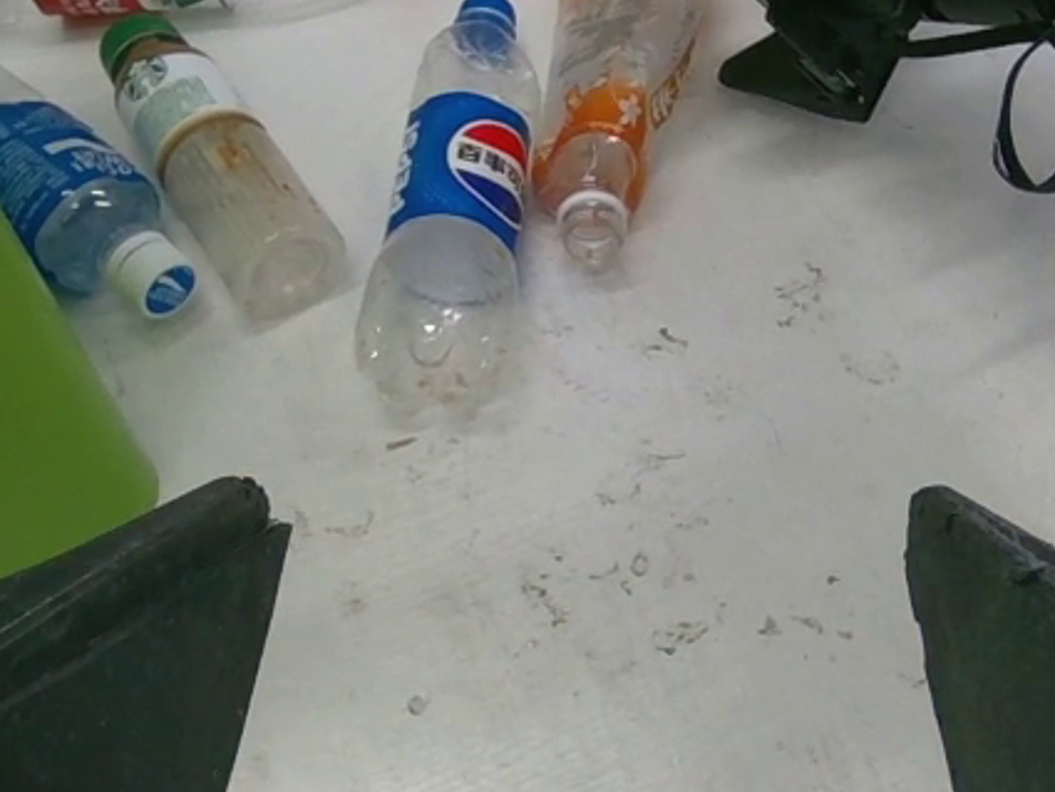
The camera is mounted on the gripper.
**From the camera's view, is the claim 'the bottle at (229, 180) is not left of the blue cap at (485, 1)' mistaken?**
yes

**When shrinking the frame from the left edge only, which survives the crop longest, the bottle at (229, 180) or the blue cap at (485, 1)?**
the blue cap

